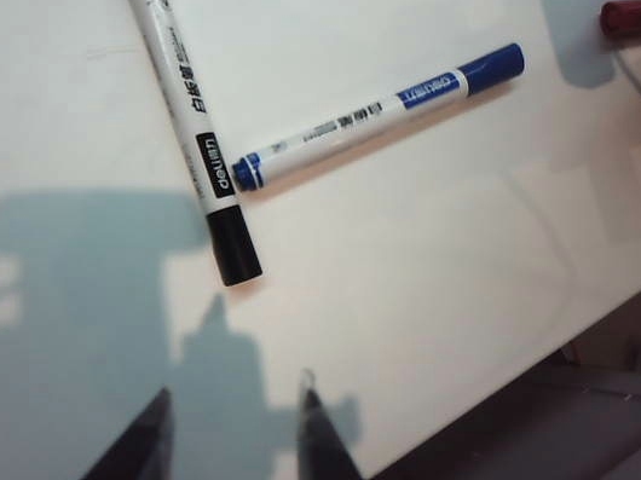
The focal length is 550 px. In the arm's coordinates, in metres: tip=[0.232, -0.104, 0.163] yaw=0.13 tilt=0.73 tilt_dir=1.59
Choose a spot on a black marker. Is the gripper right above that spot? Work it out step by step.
Black marker: pixel (234, 247)
Where the gripper would land: (233, 351)
Offset right in the picture ≈ -0.002 m
Offset up in the picture ≈ 0.041 m
Picture right, in the arm's axes = (cos(yaw), sin(yaw)) = (cos(0.13), sin(0.13)) = (0.992, 0.130)
Picture up, in the arm's axes = (-sin(yaw), cos(yaw)) = (-0.130, 0.992)
Move = offset right · picture right + offset up · picture up = -0.002 · (0.992, 0.130) + 0.041 · (-0.130, 0.992) = (-0.007, 0.040) m
New position = tip + move = (0.232, -0.104) + (-0.007, 0.040) = (0.225, -0.064) m
Distance to move = √((-0.007)² + 0.040²) = 0.041 m
Lined up (within 0.02 m)? 0.041 ≥ 0.02, so no
